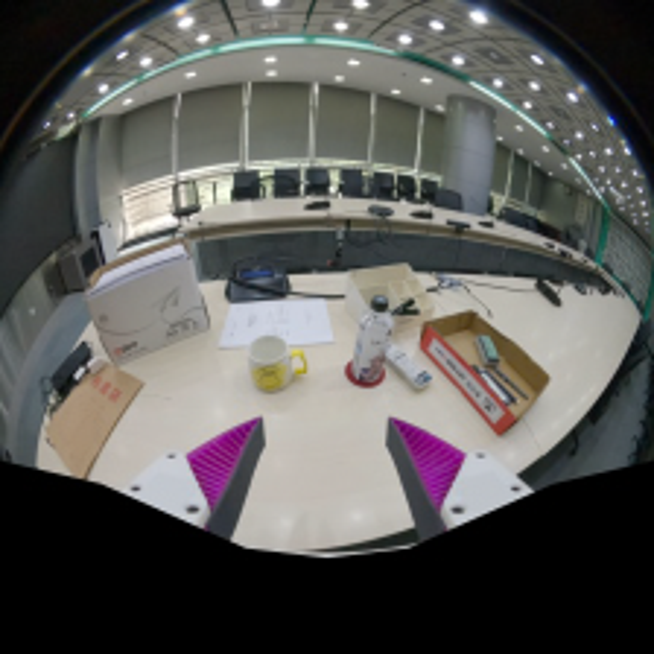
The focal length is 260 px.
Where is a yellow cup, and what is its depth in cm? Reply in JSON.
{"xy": [278, 375], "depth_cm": 48.6}
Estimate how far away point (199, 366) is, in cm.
54.8
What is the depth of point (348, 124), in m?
4.14
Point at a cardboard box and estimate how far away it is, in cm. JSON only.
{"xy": [445, 351], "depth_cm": 55.9}
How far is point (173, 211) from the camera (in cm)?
355.0
